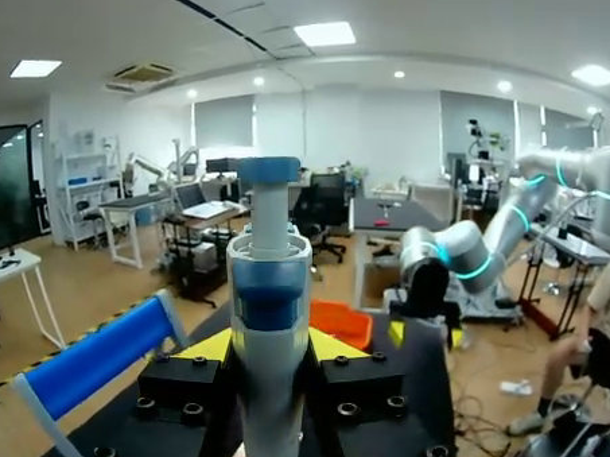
The surface at <89, 157> is at a depth of 3.66 metres.
Looking through the camera, the surface at <63, 58> is about 1.97 metres away.
In camera coordinates, the surface at <280, 95> has a depth of 5.24 metres.
Taking depth into account, the surface at <395, 76> and the surface at <280, 95> are 2.31 metres apart.
The surface at <484, 47> lies at roughly 2.39 metres from the camera.
Seen from the camera, the surface at <467, 41> lies at a depth of 2.35 metres.
The range from the camera to the surface at <92, 58> is 2.27 metres.
From the viewpoint of this photo, the surface at <395, 76> is 4.04 metres away.
